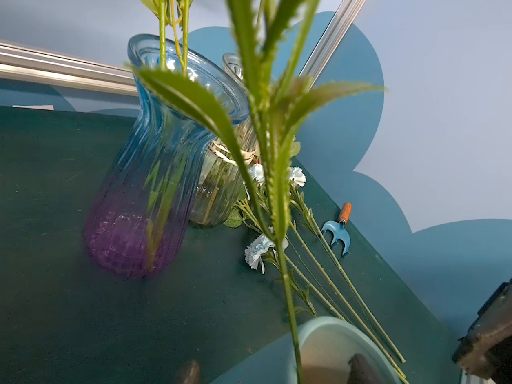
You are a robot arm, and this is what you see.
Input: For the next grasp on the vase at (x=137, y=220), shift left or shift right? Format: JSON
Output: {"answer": "left"}
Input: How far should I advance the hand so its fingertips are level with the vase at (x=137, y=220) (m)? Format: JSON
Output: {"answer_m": 0.166}
